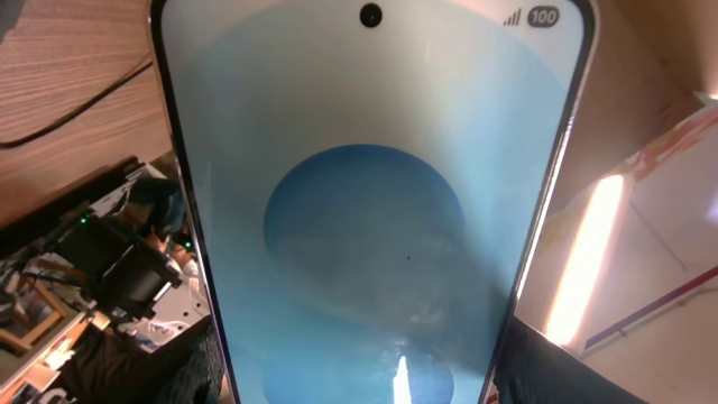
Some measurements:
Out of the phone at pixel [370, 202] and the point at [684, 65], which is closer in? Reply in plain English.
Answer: In the comparison between the phone at pixel [370, 202] and the point at [684, 65], the closer to the camera is the phone at pixel [370, 202].
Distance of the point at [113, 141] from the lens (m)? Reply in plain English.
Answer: The distance from the camera to the point at [113, 141] comes out to 0.446 metres.
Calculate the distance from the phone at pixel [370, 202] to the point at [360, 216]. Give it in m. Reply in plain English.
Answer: The straight-line distance between the phone at pixel [370, 202] and the point at [360, 216] is 0.004 metres.
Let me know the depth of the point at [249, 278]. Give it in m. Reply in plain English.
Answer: The point at [249, 278] lies at roughly 0.078 metres from the camera.
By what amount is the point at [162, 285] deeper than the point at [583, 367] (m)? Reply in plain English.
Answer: Along the optical axis, the point at [162, 285] lies beyond the point at [583, 367] by 0.387 metres.
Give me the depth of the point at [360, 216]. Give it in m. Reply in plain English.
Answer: Relative to the camera, the point at [360, 216] sits at a depth of 0.072 metres.
